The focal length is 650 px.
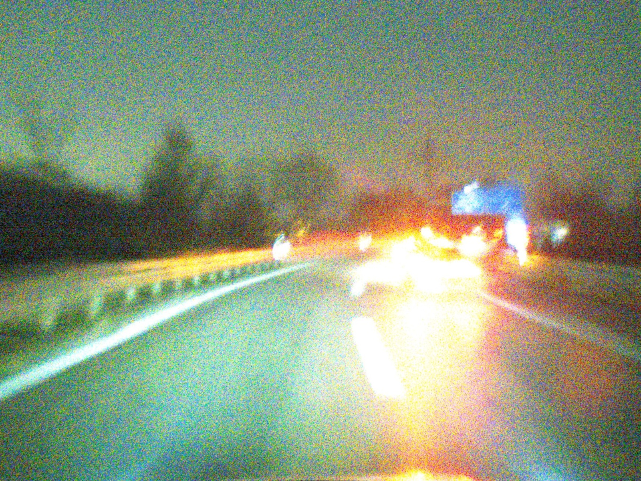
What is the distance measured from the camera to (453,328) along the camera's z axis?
1166 centimetres

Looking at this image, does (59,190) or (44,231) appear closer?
(44,231)

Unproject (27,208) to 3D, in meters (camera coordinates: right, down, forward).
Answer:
(-10.53, -1.10, 23.21)

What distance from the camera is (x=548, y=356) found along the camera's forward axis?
9.14 metres

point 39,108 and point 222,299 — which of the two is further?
point 39,108

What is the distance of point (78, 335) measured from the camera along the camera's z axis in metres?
9.51

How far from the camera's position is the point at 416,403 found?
6229 mm

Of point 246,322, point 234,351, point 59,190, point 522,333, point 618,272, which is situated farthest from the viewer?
point 59,190

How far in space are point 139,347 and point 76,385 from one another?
2303 mm

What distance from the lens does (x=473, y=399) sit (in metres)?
6.53

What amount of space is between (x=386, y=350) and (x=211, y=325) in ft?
11.8

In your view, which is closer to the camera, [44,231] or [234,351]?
[234,351]

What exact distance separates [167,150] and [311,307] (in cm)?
2899

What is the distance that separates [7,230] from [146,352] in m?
17.5

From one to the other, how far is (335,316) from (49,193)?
15.5 m

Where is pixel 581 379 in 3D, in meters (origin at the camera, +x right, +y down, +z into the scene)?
(3.02, 1.54, 7.53)

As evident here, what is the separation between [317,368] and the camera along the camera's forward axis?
7783 mm

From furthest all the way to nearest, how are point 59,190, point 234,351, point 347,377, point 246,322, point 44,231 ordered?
point 59,190 → point 44,231 → point 246,322 → point 234,351 → point 347,377

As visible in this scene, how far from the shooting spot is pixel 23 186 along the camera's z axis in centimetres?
2404

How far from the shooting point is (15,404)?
230 inches

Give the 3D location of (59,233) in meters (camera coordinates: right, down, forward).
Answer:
(-10.22, -0.24, 25.20)

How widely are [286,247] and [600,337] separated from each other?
2601 centimetres

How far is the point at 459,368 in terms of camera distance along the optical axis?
7998 millimetres
